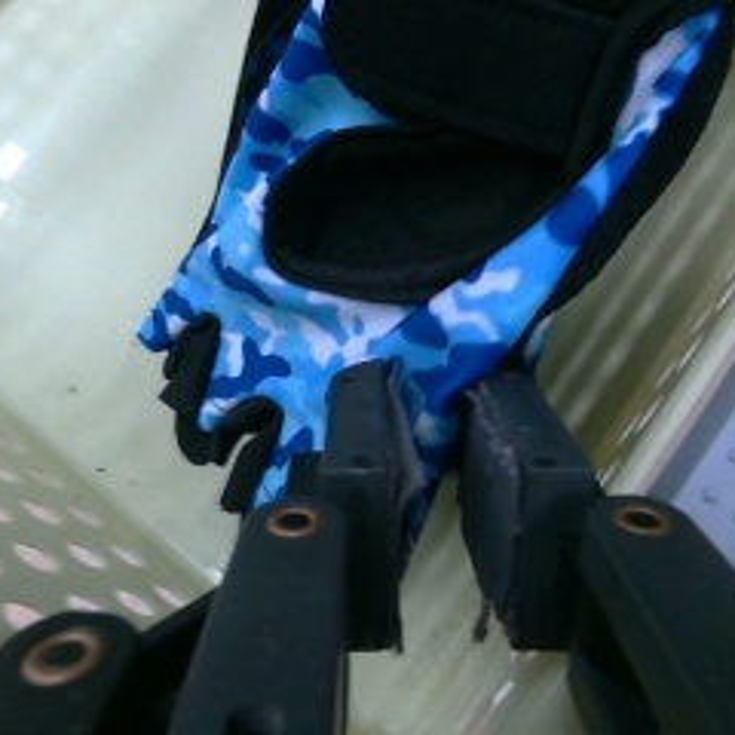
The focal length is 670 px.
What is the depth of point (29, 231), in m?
0.210
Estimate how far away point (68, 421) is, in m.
0.187
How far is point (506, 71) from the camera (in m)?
0.098
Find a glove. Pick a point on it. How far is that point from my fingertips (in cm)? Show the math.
Where the fingertips would meet: at (430, 411), depth: about 11.4 cm
Glove: at (467, 133), depth: about 9.9 cm
Ahead = object depth - fingertip depth = 9.9 - 11.4 = -1.5 cm
Right of the fingertips: about 0.4 cm
Down from the fingertips: about -4.2 cm
Distance = sqrt(ahead^2 + right^2 + down^2) = sqrt((-1.5)^2 + 0.4^2 + (-4.2)^2) = 4.5 cm
